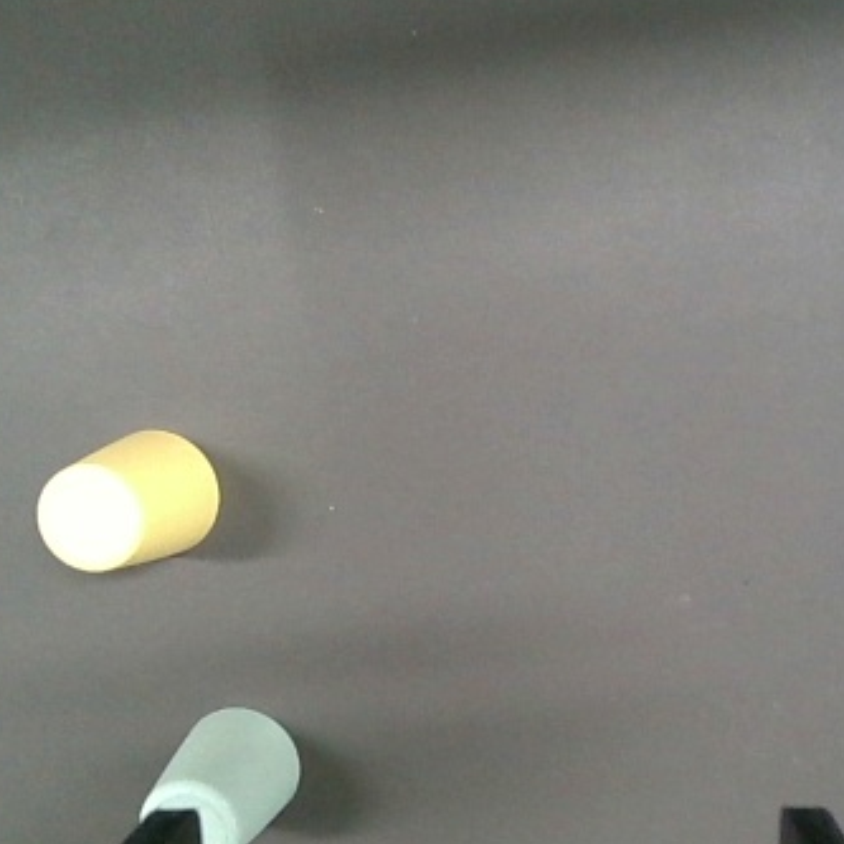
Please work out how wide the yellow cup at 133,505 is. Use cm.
6.5 cm wide.
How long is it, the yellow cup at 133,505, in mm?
I make the yellow cup at 133,505 about 102 mm.
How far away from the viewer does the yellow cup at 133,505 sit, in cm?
About 50.6 cm from the camera.
